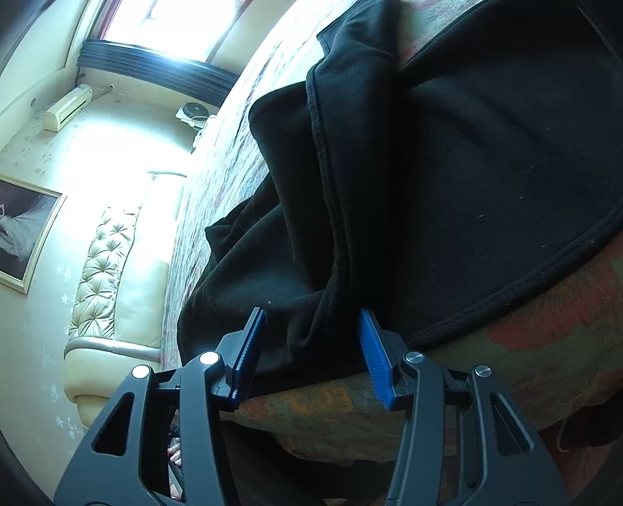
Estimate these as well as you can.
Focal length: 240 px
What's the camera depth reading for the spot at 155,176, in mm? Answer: 1367
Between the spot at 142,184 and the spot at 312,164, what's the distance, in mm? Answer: 1716
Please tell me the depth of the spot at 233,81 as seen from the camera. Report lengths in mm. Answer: 2186
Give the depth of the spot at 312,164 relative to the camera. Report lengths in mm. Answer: 129
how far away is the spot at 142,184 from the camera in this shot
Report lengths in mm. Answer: 1302
